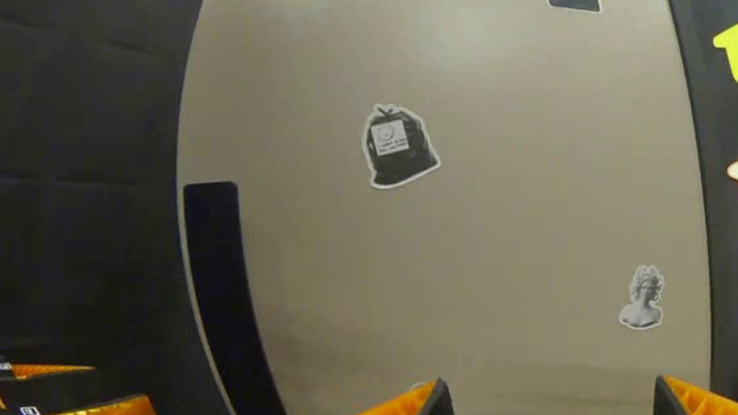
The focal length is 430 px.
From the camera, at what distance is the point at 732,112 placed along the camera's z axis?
746 mm

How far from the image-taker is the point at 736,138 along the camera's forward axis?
0.725 metres

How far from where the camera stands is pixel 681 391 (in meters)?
0.099

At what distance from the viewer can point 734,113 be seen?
2.433 ft

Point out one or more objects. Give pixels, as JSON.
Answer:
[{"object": "door", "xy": [493, 240]}]
